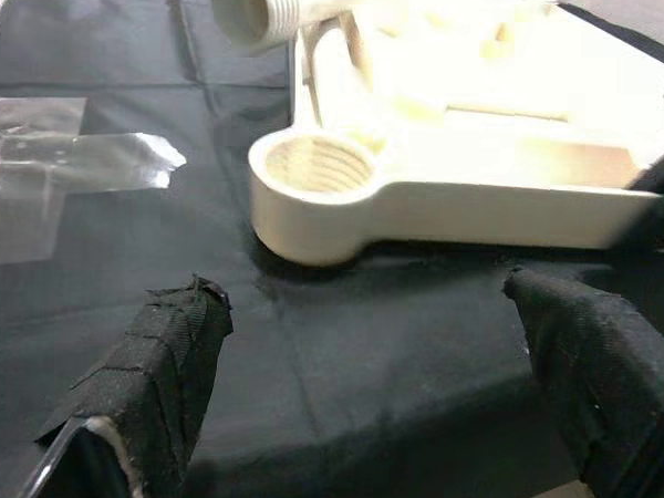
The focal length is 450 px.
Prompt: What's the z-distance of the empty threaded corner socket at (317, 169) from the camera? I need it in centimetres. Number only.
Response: 21.0

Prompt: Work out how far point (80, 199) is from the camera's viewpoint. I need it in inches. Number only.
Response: 8.2

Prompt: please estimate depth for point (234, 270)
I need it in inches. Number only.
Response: 7.4

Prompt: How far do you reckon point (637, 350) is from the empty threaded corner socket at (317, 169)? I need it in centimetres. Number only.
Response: 16.2

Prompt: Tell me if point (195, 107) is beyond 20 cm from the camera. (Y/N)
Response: Y

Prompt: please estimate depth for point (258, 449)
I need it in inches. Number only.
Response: 5.4

